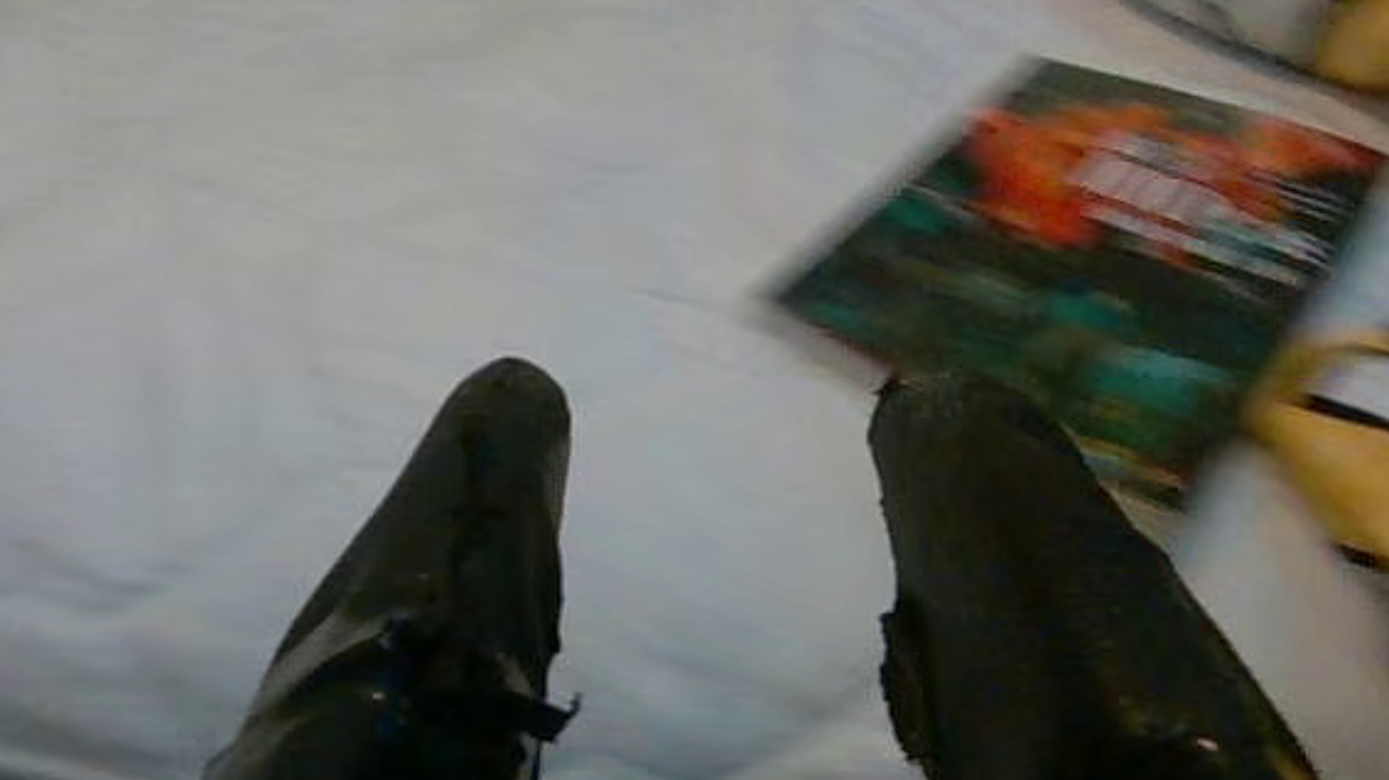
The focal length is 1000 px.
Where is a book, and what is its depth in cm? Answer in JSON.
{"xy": [1115, 241], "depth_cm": 35.3}
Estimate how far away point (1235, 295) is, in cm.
32.6
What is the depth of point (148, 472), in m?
0.334
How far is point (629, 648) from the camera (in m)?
0.297
